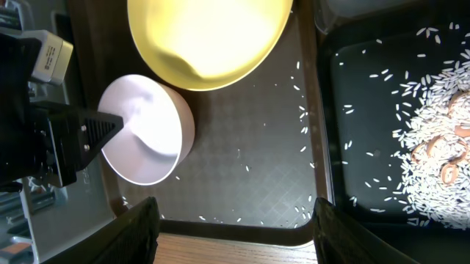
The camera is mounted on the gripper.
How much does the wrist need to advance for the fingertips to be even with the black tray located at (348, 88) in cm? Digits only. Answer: 13.8
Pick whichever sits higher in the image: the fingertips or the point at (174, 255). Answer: the fingertips
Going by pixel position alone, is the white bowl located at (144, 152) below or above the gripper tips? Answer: above
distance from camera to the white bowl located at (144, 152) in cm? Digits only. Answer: 30.4
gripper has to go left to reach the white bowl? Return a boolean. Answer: true
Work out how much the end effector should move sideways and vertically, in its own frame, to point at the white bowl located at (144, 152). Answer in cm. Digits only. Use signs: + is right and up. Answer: (-11.5, -8.1)
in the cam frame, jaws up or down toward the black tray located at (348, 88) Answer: up
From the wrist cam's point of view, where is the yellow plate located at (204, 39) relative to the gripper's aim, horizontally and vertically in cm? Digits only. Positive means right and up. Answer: (-3.2, 5.4)
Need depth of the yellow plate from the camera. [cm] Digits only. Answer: 25.6
